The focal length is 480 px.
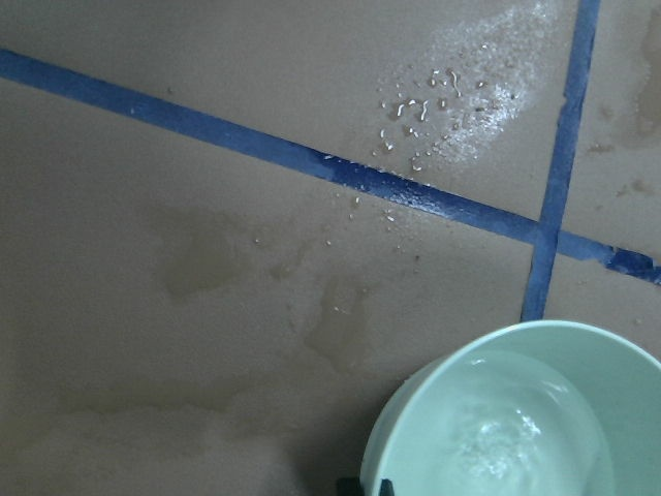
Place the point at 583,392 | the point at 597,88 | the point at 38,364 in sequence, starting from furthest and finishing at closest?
the point at 597,88 > the point at 583,392 > the point at 38,364

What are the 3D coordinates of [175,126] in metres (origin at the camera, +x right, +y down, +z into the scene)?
(-0.055, -0.044, 0.171)

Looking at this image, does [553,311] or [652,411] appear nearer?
[652,411]

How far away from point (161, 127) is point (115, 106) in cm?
1.7

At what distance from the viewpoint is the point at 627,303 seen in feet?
0.655

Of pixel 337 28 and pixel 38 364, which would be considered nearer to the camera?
pixel 38 364

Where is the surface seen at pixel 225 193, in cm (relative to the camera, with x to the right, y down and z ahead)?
(-3.8, -2.0, 17.2)

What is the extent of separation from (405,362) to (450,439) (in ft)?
0.108

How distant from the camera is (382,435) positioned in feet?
0.502

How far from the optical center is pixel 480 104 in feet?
0.639

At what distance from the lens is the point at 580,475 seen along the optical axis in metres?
0.185

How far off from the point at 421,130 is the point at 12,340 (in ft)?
0.532

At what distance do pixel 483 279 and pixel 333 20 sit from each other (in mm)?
117

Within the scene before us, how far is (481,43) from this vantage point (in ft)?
0.647

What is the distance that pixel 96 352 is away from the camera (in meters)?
0.160

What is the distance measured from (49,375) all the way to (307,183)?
108mm

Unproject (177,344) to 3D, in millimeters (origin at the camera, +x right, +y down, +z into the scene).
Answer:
(-53, 32, 165)

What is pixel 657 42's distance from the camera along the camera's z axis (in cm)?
21.4

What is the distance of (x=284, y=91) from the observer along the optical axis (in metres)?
0.180

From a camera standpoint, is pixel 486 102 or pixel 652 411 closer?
pixel 652 411

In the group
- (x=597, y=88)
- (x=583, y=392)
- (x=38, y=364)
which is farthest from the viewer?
(x=597, y=88)

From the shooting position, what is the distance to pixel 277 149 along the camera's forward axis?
177 mm

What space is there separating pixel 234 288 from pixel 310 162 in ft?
0.177
